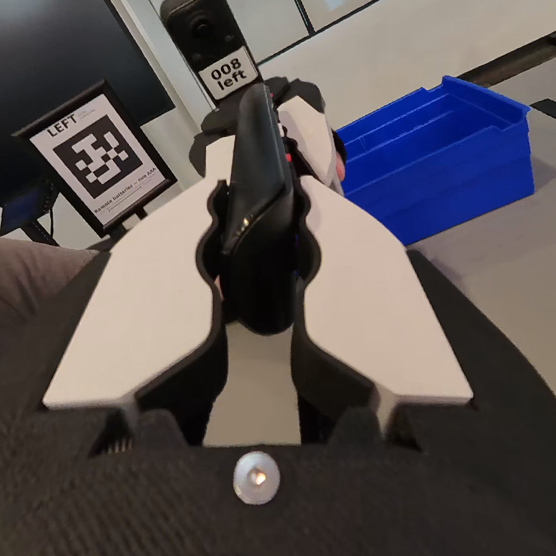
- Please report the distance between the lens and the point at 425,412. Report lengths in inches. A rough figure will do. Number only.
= 3
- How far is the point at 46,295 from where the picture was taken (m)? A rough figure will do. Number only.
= 0.44
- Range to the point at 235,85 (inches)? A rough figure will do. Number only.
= 11
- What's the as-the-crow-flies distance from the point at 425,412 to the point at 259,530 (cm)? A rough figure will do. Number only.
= 3
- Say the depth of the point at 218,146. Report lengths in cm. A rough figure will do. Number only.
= 25
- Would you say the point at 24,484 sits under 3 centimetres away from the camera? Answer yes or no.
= no
